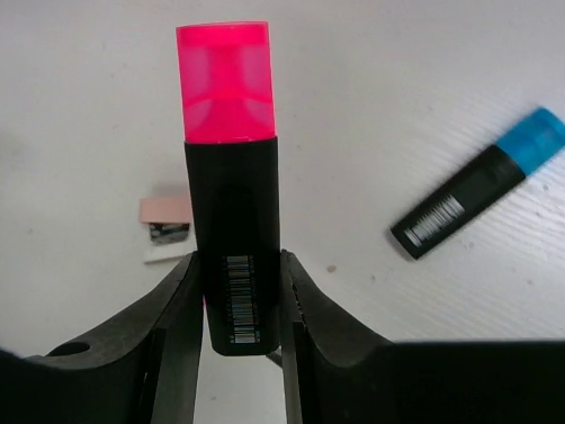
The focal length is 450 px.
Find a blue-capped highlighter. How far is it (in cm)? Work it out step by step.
Pixel: (540, 135)
Opposite edges: (403, 246), (559, 120)
Apparent size = √((559 - 403)² + (246 - 120)²) = 201 px
Real size ≈ 10.5 cm
Depth = focal length · real size / apparent size = 450 · 10.5 / 201 = 23.5 cm
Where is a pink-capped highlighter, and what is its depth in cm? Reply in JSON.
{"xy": [225, 64], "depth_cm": 12.0}
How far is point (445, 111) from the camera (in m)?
0.26
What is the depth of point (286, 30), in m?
0.29
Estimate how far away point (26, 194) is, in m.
0.33
